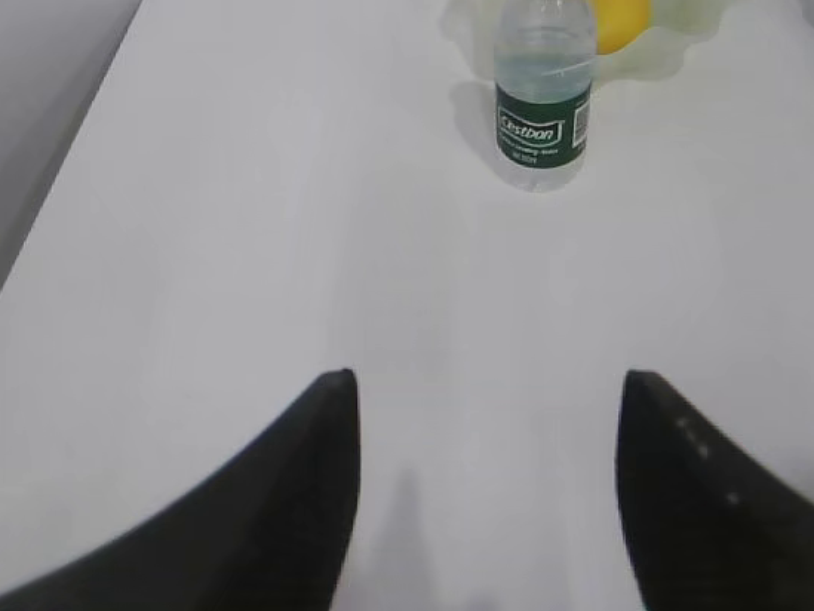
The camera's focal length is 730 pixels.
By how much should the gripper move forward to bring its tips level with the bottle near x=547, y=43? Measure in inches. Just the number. 12.1
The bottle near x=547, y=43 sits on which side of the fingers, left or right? right
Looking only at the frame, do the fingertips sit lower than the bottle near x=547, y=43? yes
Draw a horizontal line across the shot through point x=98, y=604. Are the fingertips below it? no
